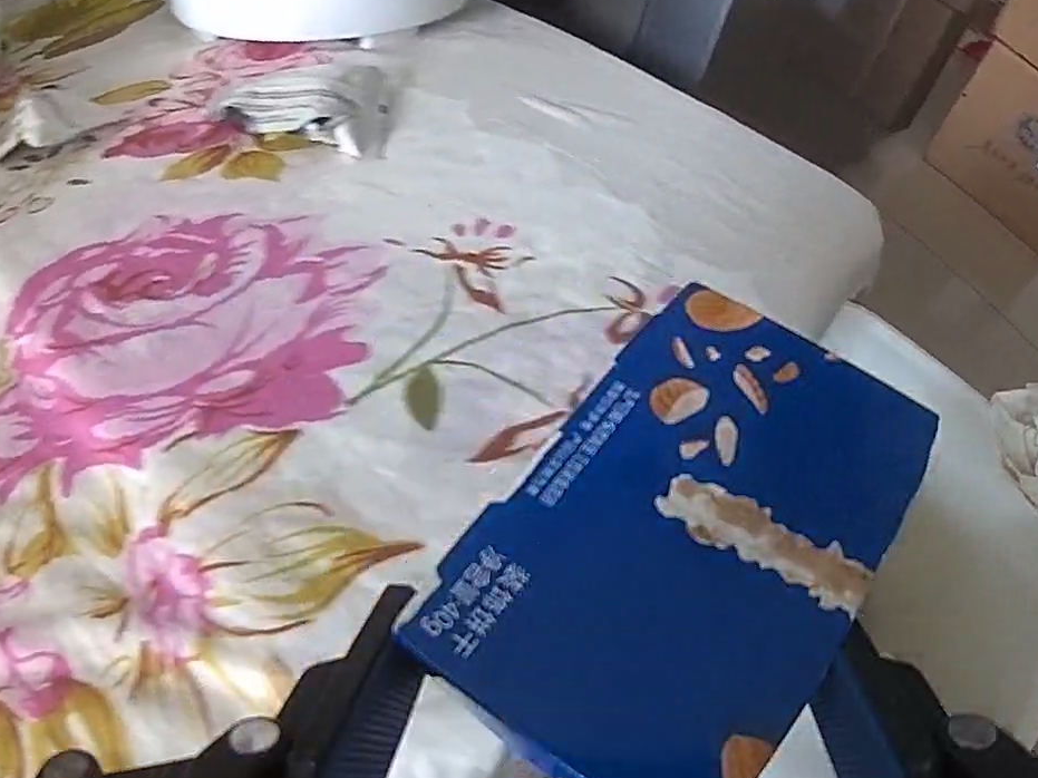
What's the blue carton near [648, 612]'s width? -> 0.055 meters
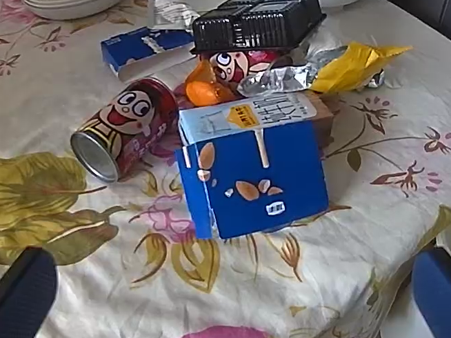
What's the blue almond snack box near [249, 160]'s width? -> 0.101 meters
